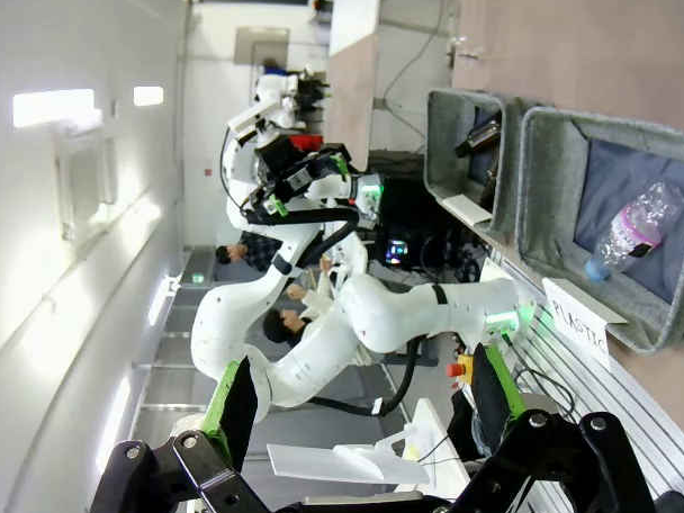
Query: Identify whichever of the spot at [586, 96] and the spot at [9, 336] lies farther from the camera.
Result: the spot at [9, 336]
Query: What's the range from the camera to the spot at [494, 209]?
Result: approx. 595 millimeters
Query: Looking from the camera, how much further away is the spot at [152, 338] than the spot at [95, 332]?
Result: approx. 1141 millimeters
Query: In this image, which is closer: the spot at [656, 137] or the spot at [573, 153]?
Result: the spot at [656, 137]
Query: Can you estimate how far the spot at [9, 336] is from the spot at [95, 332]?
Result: approx. 1113 millimeters
